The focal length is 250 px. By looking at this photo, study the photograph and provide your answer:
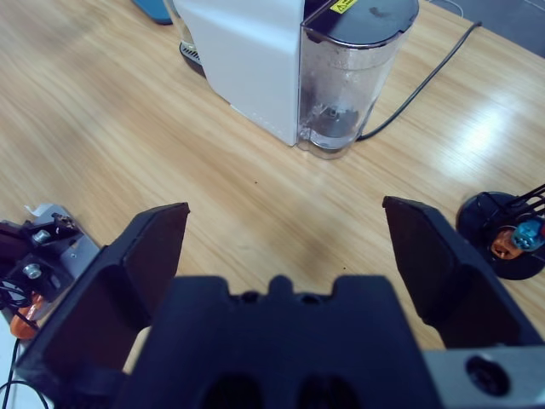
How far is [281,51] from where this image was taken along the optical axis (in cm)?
23.6

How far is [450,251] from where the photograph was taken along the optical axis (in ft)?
0.248

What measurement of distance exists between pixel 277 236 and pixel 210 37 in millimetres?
249

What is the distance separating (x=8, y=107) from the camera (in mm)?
412

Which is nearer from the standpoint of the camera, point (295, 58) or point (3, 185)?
point (295, 58)

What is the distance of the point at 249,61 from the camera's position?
0.915 feet

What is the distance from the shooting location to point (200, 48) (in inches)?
13.10

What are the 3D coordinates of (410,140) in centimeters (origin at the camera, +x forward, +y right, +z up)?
(36.1, 18.6, 10.9)

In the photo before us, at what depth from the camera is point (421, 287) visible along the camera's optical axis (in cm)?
8.9

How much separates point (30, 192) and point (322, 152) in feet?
1.370

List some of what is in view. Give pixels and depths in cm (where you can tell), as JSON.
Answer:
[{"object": "white coffee machine", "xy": [248, 47], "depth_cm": 26.3}, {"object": "black cable", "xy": [430, 76]}, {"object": "black capsule stand", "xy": [474, 220], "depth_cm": 30.8}]

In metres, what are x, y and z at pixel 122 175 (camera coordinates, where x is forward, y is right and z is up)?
(0.357, -0.223, 0.059)

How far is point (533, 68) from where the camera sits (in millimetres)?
402

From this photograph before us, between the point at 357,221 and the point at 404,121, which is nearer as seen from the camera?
the point at 357,221

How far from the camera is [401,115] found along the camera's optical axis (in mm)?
377

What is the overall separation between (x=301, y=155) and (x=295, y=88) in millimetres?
105

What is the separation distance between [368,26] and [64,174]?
1.391ft
